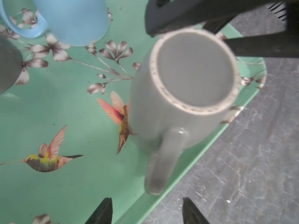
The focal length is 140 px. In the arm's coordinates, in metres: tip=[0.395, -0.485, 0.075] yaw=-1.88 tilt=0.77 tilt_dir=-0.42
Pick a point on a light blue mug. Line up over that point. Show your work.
Light blue mug: pixel (76, 19)
Going straight down, the gripper lands at: (140, 192)
Offset right in the picture ≈ -0.077 m
Offset up in the picture ≈ 0.178 m
Picture right, in the arm's axes = (cos(yaw), sin(yaw)) = (cos(-1.88), sin(-1.88)) = (-0.304, -0.953)
Picture up, in the arm's axes = (-sin(yaw), cos(yaw)) = (0.953, -0.304)
Move = offset right · picture right + offset up · picture up = -0.077 · (-0.304, -0.953) + 0.178 · (0.953, -0.304) = (0.193, 0.019) m
New position = tip + move = (0.395, -0.485) + (0.193, 0.019) = (0.588, -0.466) m
Length of the move = √(0.193² + 0.019²) = 0.194 m
Lined up to begin with (within 0.02 m)? 0.194 ≥ 0.02, so no
